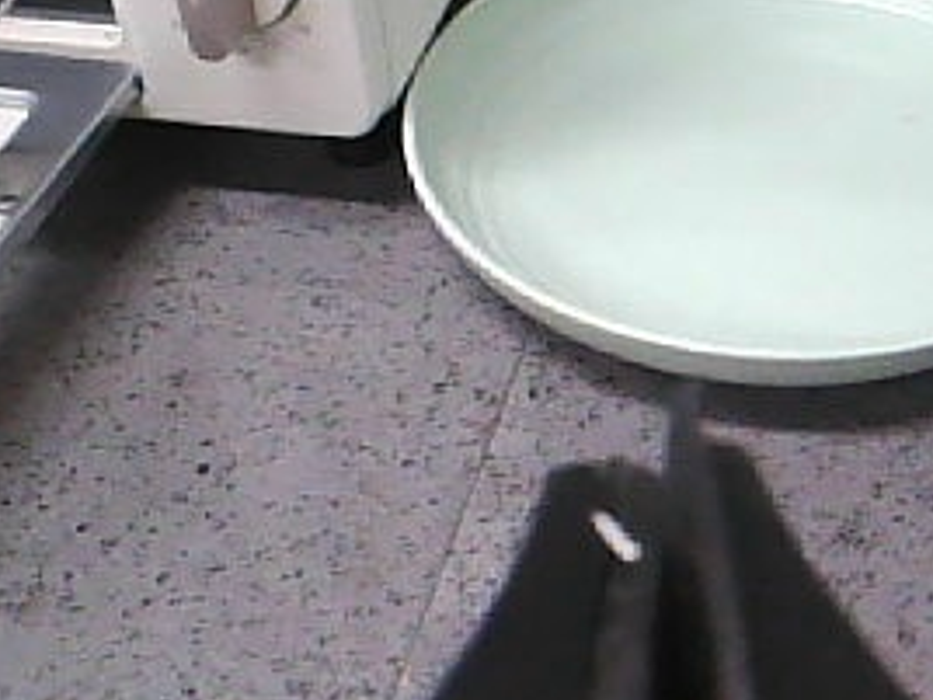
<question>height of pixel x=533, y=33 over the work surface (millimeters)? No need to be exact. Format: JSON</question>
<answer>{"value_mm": 18}</answer>
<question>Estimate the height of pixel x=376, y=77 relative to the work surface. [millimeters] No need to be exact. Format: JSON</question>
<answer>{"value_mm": 44}</answer>
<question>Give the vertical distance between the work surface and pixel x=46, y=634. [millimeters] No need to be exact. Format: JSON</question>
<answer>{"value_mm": 0}</answer>
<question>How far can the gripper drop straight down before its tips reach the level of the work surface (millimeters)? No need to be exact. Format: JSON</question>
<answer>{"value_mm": 193}</answer>
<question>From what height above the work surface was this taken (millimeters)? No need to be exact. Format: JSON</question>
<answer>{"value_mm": 287}</answer>
